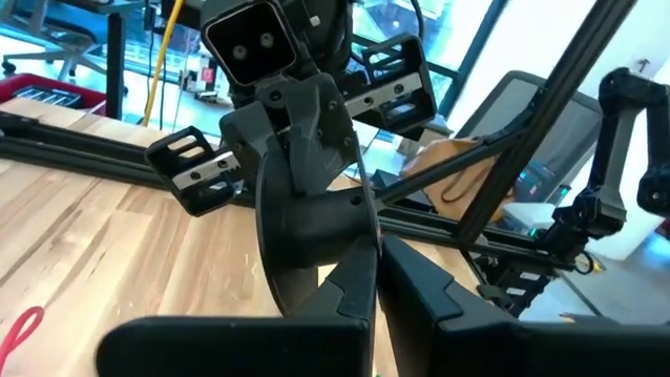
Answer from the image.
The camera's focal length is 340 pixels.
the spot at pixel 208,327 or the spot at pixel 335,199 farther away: the spot at pixel 335,199
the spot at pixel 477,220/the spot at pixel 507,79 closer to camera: the spot at pixel 477,220
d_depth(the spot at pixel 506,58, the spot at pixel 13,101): 2429 mm
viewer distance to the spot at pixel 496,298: 514 mm
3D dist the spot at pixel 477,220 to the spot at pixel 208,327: 606 mm
